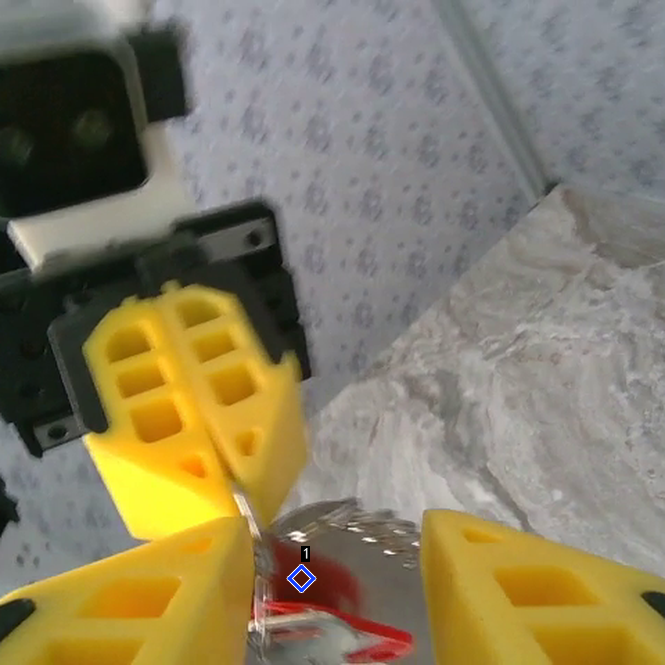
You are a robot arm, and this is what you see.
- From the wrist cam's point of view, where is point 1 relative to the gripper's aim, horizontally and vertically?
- Left by 0.7 cm; down by 2.8 cm
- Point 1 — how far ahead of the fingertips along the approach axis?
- Approx. 1.5 cm
